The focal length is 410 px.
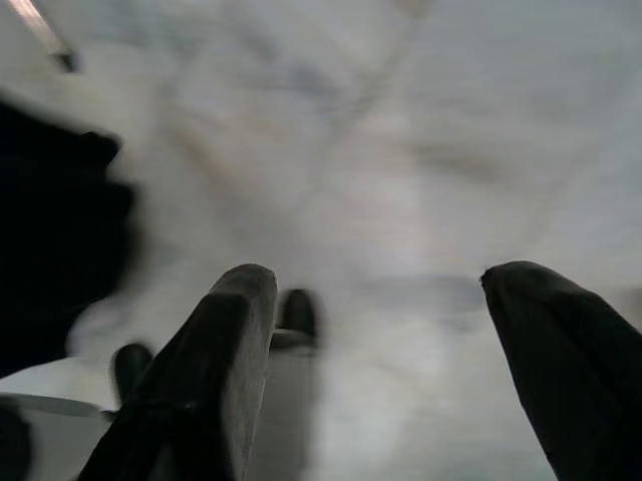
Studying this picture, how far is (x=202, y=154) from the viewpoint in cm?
69.2

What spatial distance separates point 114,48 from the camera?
28.23 inches

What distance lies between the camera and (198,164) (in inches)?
27.32

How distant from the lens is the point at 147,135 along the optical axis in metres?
0.712

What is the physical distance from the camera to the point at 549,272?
0.285ft

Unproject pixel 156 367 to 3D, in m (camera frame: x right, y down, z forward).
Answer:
(-0.025, 0.020, 0.061)

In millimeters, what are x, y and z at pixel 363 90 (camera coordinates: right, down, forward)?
(62, -210, 580)

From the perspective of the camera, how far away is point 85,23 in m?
0.716

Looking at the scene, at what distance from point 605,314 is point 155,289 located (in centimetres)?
71.0

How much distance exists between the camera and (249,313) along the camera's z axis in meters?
0.072

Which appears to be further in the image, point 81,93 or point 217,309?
point 81,93

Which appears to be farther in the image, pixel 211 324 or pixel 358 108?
pixel 358 108

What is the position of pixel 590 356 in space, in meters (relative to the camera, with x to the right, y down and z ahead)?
(0.042, 0.019, 0.063)

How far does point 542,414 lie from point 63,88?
0.871 metres

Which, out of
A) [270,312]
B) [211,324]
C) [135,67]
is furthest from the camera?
[135,67]

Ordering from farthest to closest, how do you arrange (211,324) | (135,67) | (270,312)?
(135,67) > (270,312) > (211,324)

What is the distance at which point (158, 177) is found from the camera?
2.318 ft

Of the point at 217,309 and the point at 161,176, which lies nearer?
the point at 217,309

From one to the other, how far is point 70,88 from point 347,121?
1.694ft

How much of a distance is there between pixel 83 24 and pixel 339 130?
52.0 cm

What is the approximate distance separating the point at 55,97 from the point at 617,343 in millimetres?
881

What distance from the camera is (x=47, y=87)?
72.0 cm
